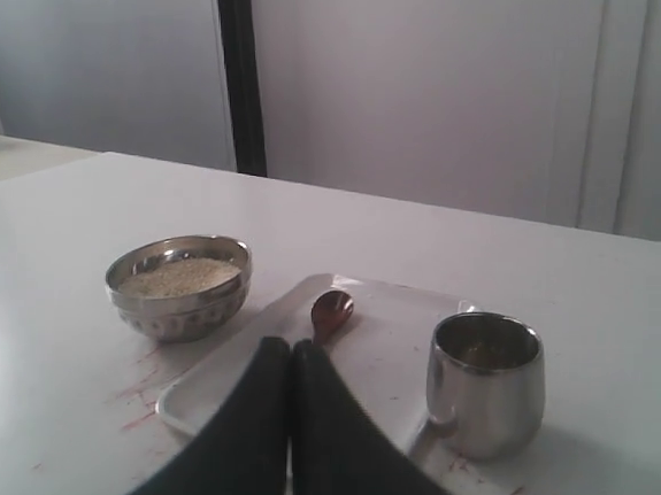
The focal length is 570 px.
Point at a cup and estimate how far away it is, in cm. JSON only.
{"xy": [485, 387], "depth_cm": 36.5}
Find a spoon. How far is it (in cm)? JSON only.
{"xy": [332, 309], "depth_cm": 55.5}
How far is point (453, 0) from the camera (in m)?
1.082
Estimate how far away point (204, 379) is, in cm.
49.0
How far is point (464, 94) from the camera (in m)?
1.125
